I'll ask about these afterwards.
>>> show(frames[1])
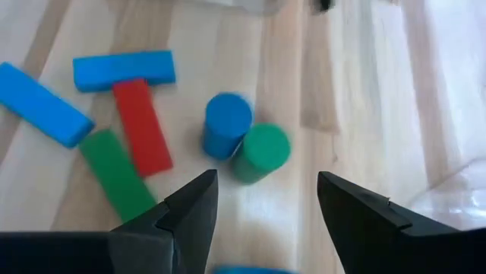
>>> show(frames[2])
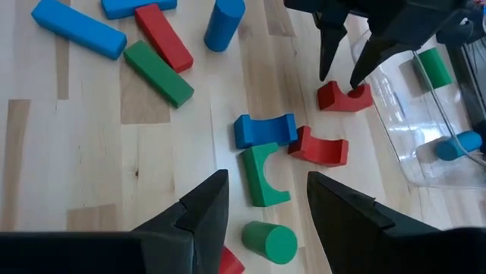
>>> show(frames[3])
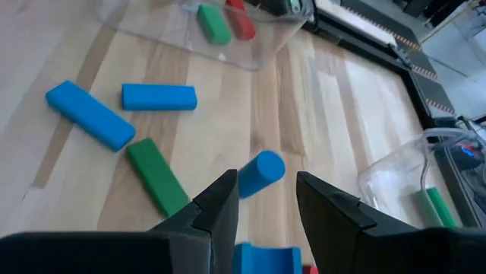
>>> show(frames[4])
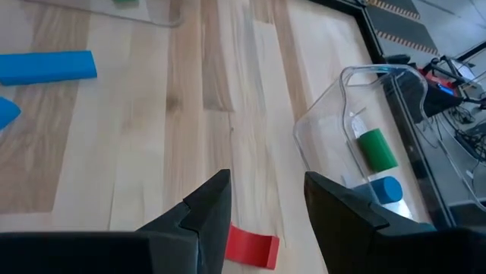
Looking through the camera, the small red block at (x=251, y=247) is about 24 cm away.
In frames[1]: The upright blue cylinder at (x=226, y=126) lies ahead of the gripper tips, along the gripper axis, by 5 cm.
